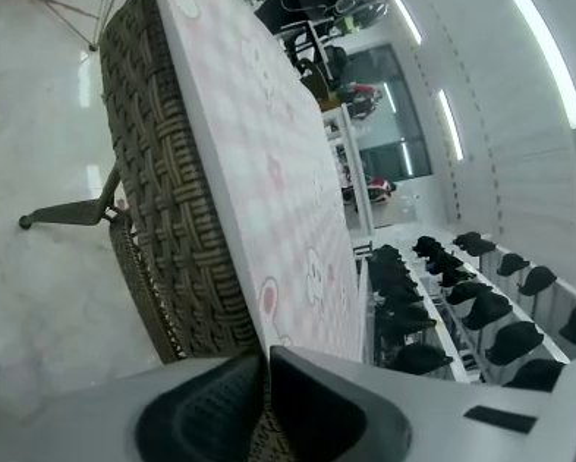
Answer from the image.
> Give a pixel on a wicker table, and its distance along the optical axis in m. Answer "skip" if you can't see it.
[156, 187], 0.087 meters
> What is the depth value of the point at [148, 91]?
roughly 0.079 meters
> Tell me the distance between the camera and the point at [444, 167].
roughly 4.265 meters
